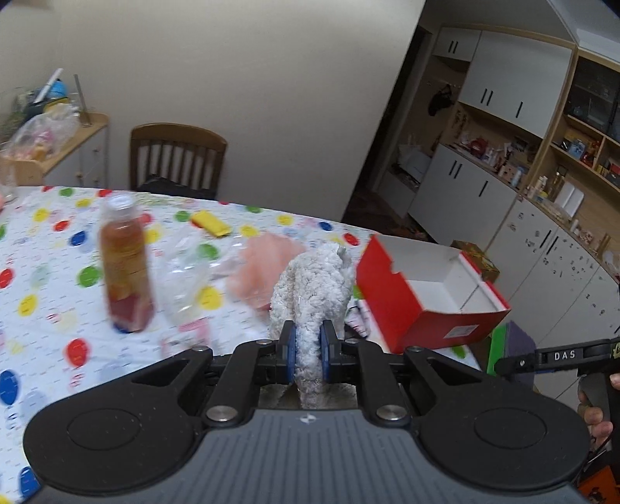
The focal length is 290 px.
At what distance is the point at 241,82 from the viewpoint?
1.067 meters

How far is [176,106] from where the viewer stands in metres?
1.045

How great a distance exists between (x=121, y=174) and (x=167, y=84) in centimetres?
47.7

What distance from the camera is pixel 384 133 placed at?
3102 millimetres

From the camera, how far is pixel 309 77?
3.702ft

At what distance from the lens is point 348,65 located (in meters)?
1.128

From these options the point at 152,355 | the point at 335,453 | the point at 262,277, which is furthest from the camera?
the point at 262,277

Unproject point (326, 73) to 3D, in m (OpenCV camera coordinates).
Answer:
(0.087, -0.854, 1.131)

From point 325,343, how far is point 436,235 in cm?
264.8

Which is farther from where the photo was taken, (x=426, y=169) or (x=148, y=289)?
(x=426, y=169)

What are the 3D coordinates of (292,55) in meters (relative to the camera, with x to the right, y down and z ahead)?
(-0.062, -0.894, 1.042)

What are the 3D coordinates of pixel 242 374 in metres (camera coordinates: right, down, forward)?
(-0.019, 0.034, 0.079)

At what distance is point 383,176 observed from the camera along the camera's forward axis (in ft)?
10.780

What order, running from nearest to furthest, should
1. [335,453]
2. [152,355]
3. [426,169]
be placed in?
1. [335,453]
2. [152,355]
3. [426,169]

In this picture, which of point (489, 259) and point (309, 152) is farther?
point (489, 259)

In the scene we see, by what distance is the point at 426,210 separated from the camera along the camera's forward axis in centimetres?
260.6

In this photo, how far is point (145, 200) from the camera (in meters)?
0.607

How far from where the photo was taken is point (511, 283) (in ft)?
5.612

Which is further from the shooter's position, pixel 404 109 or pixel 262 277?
pixel 404 109

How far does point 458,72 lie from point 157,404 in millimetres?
3618

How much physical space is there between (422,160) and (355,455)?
320.4 cm

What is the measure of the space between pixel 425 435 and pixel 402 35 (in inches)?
62.67

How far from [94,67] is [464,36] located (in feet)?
10.005
